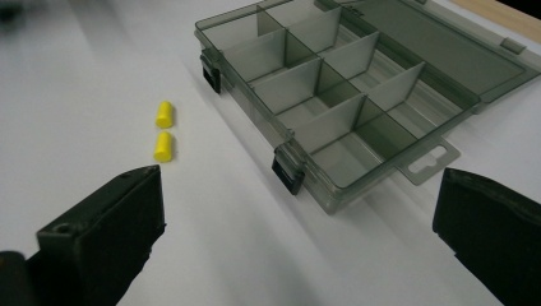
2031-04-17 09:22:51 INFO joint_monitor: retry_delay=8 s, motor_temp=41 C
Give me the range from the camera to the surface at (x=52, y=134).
23.0 cm.

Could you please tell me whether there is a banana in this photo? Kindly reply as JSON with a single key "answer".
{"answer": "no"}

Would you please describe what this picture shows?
A gripper's black fingers frame a white surface holding two small yellow pieces and an open, transparent grey plastic box with divided compartments.

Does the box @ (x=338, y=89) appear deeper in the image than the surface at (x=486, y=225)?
Yes.

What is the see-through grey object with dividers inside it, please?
A plastic compartment box

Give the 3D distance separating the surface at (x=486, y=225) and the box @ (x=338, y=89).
16.1 cm.

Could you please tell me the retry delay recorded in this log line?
8 s

